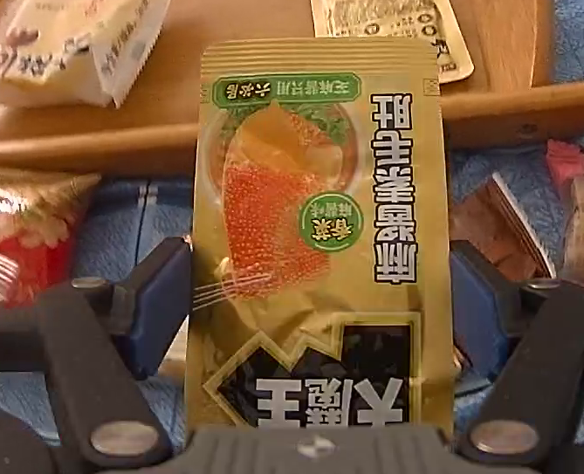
measured depth of the spot at pixel (x=550, y=377) (m) = 0.071
farther from viewpoint the spot at pixel (x=454, y=370) vs the spot at pixel (x=502, y=44) = spot at pixel (x=502, y=44)
the spot at pixel (x=434, y=292) / the spot at pixel (x=575, y=72) distance (m) = 0.171
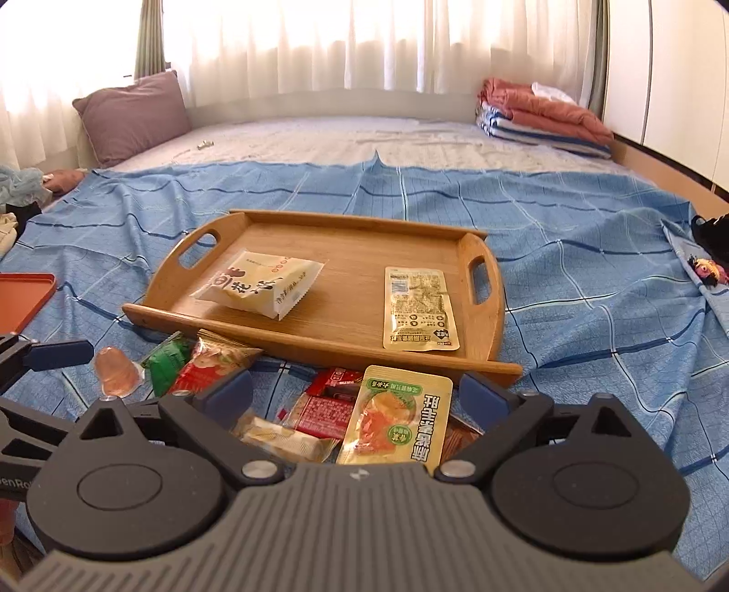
measured depth of the spot at pixel (x=553, y=308) (m) = 0.329
farther from viewpoint the spot at pixel (x=111, y=244) vs the spot at pixel (x=427, y=362) = spot at pixel (x=111, y=244)
the spot at pixel (x=111, y=244) / the spot at pixel (x=553, y=308) distance (m) = 0.653
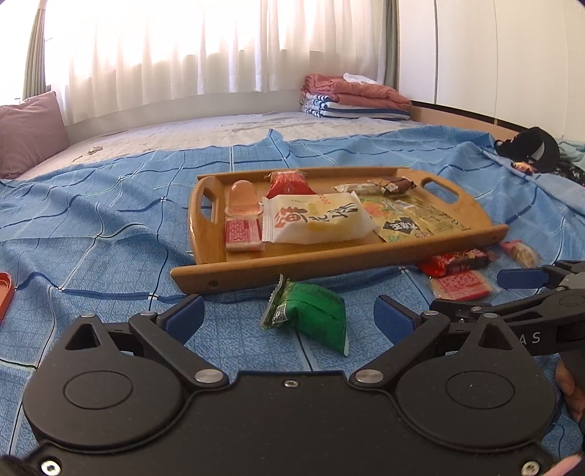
measured depth of the spot at pixel (x=380, y=285) (m) = 0.216
farther from viewpoint the spot at pixel (x=187, y=121) vs the spot at pixel (x=461, y=354) = spot at pixel (x=187, y=121)
the spot at pixel (x=321, y=61) / the spot at pixel (x=461, y=354) distance (m) = 1.847
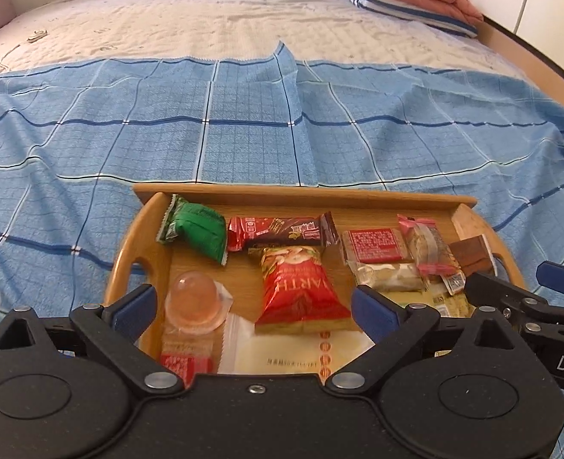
measured depth of the spot at pixel (x=226, y=40) (m) = 0.583
farther from viewpoint the spot at pixel (x=446, y=304) vs the spot at pixel (x=44, y=52) = spot at pixel (x=44, y=52)
the spot at pixel (x=467, y=19) / the spot at pixel (x=87, y=294) distance (m) = 1.454
